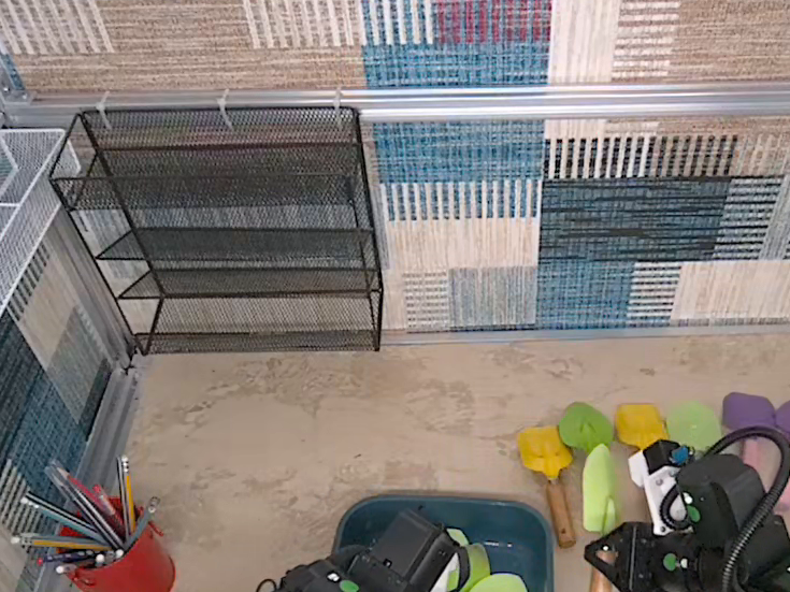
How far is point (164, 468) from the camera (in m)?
1.088
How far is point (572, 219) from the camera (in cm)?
112.6
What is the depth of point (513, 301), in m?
1.230
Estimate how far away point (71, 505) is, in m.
0.893
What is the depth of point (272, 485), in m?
1.071
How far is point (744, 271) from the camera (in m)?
1.203
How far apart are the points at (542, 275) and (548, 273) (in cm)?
1.0
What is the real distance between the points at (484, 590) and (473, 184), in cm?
52.4
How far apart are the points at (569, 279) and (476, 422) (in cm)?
26.1
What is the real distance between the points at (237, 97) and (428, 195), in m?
0.267
